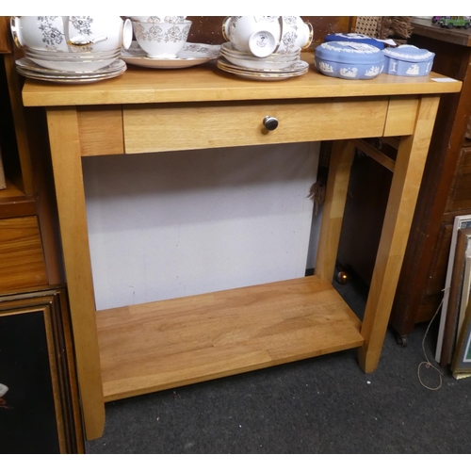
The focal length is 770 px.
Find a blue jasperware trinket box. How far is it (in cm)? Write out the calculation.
Location: (349, 59)
Endpoints: (314, 56), (383, 63)
Apparent size = sqrt((383 - 314)^2 + (63 - 56)^2) = 69 px
True size: about 12.7 cm
Depth = focal length * true size / apparent size = 770 * 12.7 / 69 = 141.7 cm
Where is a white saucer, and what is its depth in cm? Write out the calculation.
Location: (69, 75)
Endpoints: (18, 73), (123, 73)
Apparent size = 123 - 18 = 105 px
True size: about 16.9 cm
Depth = focal length * true size / apparent size = 770 * 16.9 / 105 = 123.9 cm
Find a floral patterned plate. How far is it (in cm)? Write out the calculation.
Location: (178, 62)
Endpoints: (121, 58), (219, 54)
Apparent size = sqrt((219 - 121)^2 + (58 - 54)^2) = 98 px
True size: about 17.8 cm
Depth = focal length * true size / apparent size = 770 * 17.8 / 98 = 139.9 cm
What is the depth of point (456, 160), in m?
1.642
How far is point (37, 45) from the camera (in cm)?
121.4
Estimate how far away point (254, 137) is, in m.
1.394
